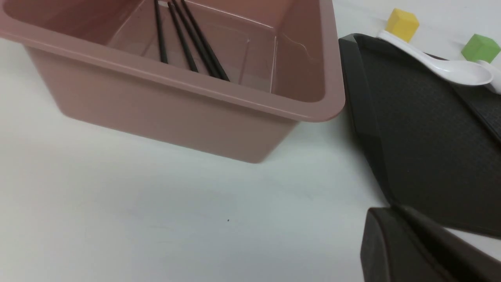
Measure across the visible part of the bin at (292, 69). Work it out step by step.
Real span ≈ 19.9 cm
Edge pixels: (44, 81), (342, 81)
Span in the image = 342 − 44 = 298 px
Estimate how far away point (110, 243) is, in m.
0.215
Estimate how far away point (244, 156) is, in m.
0.280
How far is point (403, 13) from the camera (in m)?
0.519
